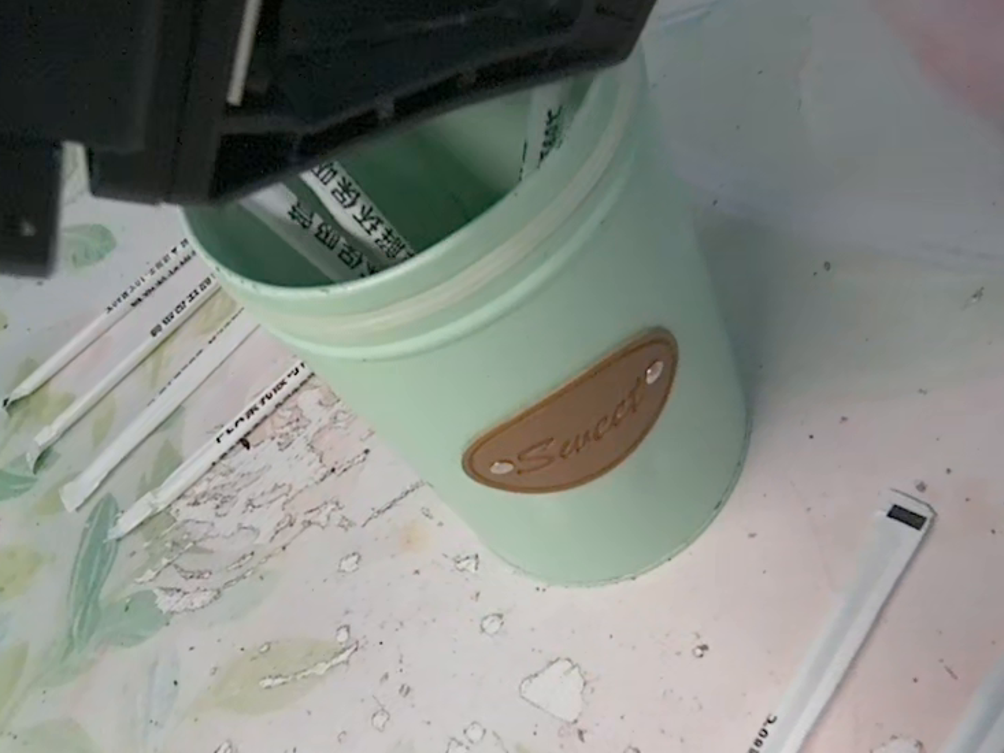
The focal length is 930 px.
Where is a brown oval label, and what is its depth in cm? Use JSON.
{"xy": [588, 423], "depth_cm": 23.5}
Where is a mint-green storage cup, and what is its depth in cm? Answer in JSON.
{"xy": [533, 349], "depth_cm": 21.0}
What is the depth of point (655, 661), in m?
0.28
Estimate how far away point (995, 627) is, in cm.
25.3
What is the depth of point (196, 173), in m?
0.13
